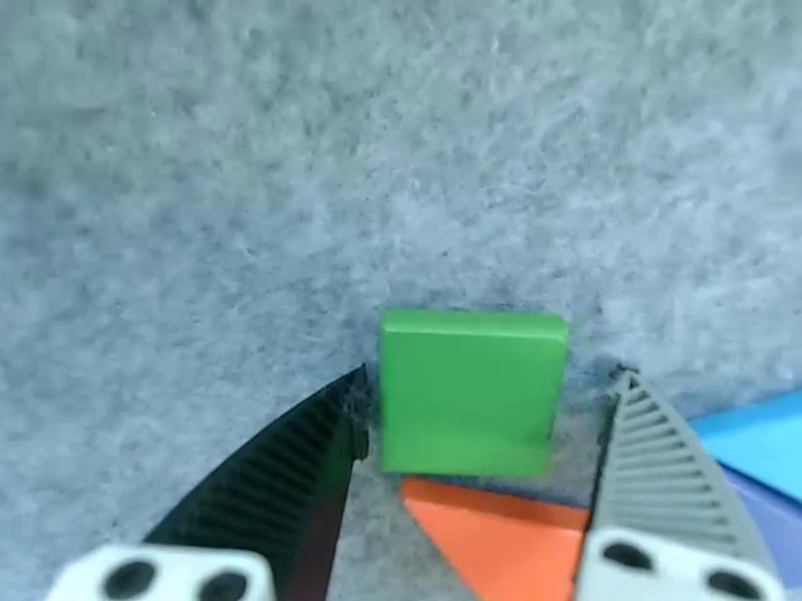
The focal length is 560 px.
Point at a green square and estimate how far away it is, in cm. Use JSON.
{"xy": [470, 395], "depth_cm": 10.8}
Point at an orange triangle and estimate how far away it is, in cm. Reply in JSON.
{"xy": [501, 540], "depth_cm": 12.2}
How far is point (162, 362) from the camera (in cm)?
11.8
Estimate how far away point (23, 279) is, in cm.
11.2
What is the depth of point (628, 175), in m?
0.101
